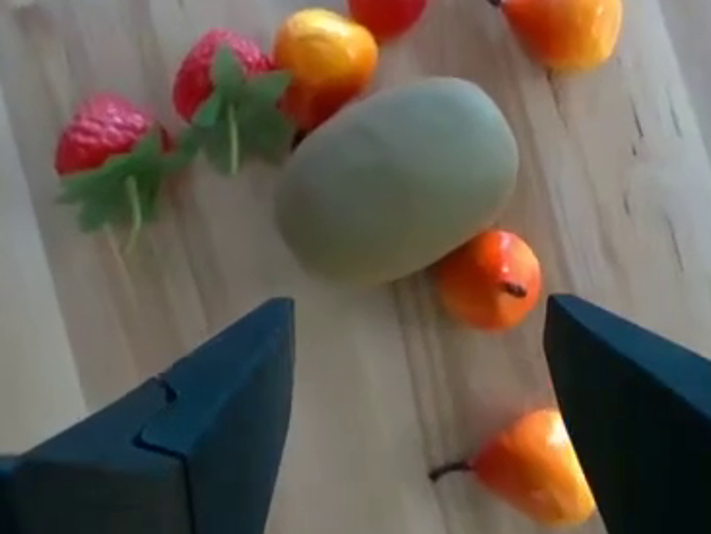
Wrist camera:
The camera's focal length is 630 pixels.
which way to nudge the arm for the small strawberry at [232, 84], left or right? Left, no doubt.
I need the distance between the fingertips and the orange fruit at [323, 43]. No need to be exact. My estimate: 10cm.
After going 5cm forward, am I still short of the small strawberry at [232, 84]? yep
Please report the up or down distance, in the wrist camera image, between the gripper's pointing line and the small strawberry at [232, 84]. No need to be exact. The small strawberry at [232, 84] is 3cm up.
